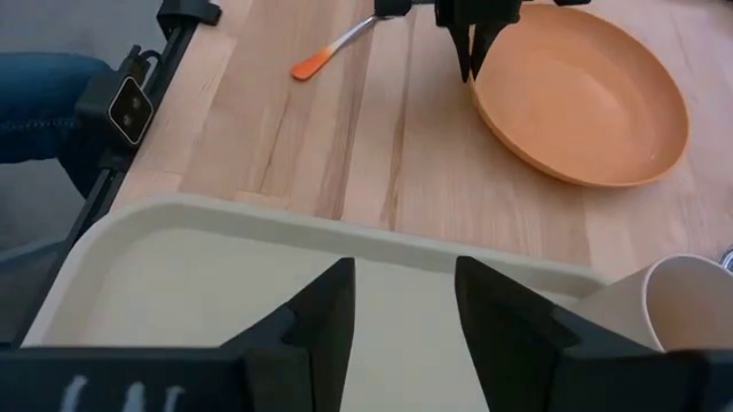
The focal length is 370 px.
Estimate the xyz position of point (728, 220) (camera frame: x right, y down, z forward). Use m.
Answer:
(0.372, 0.013, 0.378)

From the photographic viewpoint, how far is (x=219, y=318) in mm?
270

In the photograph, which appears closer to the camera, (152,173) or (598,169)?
(152,173)

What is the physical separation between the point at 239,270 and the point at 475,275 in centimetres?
23.5

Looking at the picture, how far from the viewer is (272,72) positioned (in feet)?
1.223

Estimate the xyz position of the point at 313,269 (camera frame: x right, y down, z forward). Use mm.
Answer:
(-42, 49, 296)

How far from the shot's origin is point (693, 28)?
0.508 meters

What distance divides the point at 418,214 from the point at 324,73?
17.7cm

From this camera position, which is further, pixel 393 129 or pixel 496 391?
pixel 393 129

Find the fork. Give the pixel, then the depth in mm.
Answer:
(332, 52), 394 mm

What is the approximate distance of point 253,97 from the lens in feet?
1.172

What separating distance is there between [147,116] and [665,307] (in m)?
0.429

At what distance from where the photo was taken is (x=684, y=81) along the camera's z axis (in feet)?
1.506

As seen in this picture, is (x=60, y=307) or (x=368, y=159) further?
(x=368, y=159)

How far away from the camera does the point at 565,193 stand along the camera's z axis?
0.362m

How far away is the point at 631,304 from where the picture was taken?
8.45 inches

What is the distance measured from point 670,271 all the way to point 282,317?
26.9 centimetres

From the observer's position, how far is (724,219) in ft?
1.239
